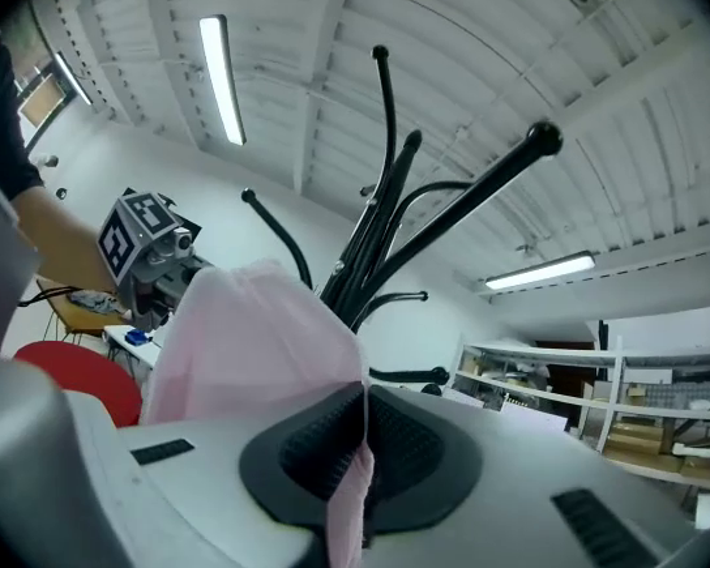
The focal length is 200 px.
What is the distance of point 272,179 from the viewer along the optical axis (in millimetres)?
2196

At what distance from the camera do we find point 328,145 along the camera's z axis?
166.3 cm

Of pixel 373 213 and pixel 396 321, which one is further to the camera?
pixel 396 321

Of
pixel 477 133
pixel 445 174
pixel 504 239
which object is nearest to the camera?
pixel 477 133

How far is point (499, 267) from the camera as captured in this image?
216.3cm

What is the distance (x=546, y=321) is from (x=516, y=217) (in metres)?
1.88

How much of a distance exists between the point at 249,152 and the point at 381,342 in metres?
2.73

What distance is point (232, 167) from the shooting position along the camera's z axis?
6.805ft

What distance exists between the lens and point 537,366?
79.34 inches

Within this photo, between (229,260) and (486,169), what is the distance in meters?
2.54

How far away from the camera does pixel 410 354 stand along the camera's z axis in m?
2.16

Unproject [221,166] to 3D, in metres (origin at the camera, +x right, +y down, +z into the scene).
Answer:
(-1.700, -1.468, 2.030)

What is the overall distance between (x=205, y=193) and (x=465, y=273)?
3614mm

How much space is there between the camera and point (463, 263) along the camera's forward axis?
8.111 feet

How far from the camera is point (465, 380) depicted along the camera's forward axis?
2.27m

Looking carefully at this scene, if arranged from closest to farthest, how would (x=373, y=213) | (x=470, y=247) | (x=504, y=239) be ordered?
(x=373, y=213), (x=504, y=239), (x=470, y=247)

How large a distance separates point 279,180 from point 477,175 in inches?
84.62

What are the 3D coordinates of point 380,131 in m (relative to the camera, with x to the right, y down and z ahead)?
(0.184, -1.216, 1.332)

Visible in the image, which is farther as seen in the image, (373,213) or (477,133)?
(477,133)

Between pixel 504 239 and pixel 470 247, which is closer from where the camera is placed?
pixel 504 239

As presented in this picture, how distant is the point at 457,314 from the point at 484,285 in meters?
0.66

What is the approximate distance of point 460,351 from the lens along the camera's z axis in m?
2.38

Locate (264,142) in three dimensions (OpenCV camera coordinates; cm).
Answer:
(-101.6, -154.1, 181.5)
